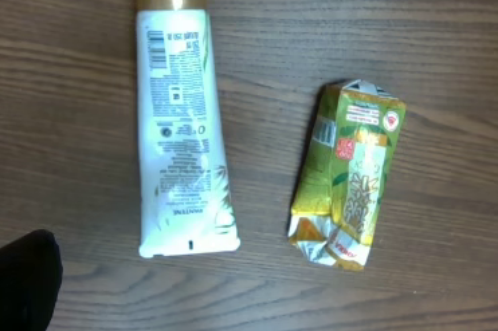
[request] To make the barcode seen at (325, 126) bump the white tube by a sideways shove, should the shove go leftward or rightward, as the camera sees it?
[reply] Leftward.
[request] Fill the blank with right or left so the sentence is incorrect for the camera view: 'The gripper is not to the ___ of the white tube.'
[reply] Right.
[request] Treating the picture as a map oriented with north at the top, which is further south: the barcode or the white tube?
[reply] The white tube.
